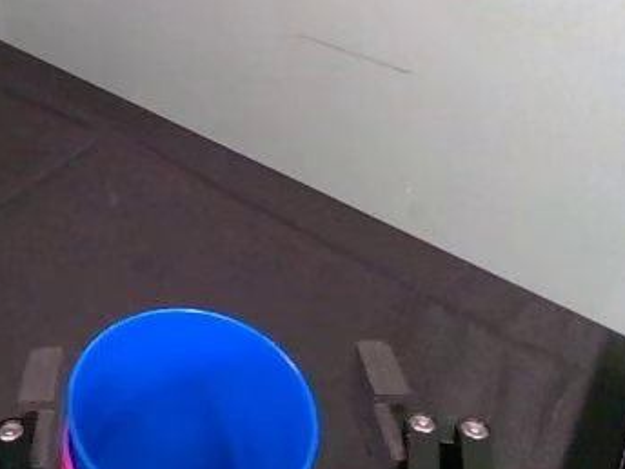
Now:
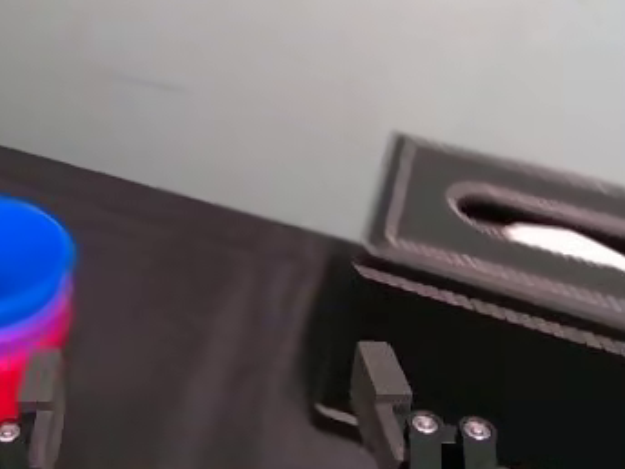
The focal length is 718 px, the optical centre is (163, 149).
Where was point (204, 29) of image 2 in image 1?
[458, 10]
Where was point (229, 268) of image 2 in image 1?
[469, 353]
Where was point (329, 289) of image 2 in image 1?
[597, 414]
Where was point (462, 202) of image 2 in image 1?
out of view
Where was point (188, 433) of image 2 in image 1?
out of view
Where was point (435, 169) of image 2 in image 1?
out of view
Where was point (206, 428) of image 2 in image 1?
out of view
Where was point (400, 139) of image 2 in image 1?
out of view
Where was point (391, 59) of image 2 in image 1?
out of view
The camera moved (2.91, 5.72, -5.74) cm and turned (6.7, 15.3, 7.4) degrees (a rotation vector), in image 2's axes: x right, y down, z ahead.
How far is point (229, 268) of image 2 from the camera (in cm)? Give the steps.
Match in image 1: (469, 353)
Lens distortion: small
With the camera's turn undone = (469, 353) rotated by (-6.7, -15.3, -7.4) degrees = (296, 399)
Parallax in y = 399 - 268 = 131 px
Pixels from centre = 399 - 149 = 250 px
Depth = (focal length × move down - pixels from centre × move ahead) / parallax = (718 × 5.72 - 250 × (-5.74)) / 131 = (4106.96 - (-1435)) / 131 = 5541.96 / 131 = 42.3 cm
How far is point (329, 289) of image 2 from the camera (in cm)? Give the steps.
Match in image 1: (597, 414)
Lens distortion: too large to triangulate
Depth by eye ≈ 40.7 cm
